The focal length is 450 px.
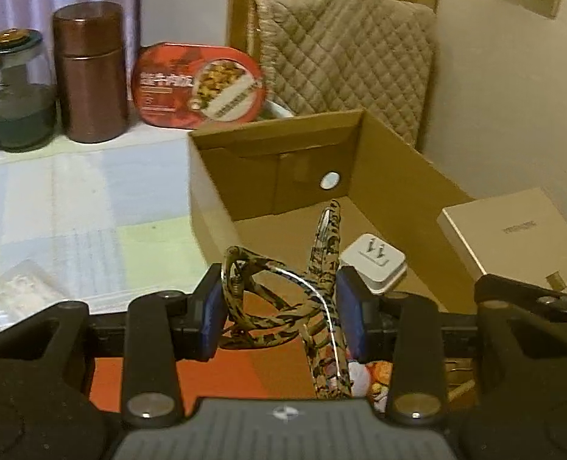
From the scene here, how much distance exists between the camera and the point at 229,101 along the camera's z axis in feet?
2.170

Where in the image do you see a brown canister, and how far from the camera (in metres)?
(93,70), 0.566 metres

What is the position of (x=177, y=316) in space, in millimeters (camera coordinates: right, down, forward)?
(-25, 21, 106)

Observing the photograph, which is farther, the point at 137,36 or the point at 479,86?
the point at 137,36

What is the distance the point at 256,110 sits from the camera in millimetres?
668

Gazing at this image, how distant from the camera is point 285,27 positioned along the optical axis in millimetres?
710

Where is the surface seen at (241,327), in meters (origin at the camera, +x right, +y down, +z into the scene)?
(-0.013, 0.031, 0.143)

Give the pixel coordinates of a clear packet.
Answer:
(23, 286)

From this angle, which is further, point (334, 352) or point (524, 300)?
point (524, 300)

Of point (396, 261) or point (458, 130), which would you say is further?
point (458, 130)

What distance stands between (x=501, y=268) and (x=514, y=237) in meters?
0.025

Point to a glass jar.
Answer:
[17, 95]

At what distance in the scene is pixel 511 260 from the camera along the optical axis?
207mm

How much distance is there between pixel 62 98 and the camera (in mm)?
591

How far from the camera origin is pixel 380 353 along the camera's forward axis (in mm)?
104

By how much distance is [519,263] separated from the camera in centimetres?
20.6

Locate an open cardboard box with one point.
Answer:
(212, 216)

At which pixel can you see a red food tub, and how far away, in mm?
(200, 86), 648 mm

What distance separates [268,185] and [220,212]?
0.515 ft

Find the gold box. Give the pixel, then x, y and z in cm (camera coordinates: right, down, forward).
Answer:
[516, 241], at (12.0, 0.9, 21.4)

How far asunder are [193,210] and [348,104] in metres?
0.495

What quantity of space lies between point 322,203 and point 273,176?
91 millimetres

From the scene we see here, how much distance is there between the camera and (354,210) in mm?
567
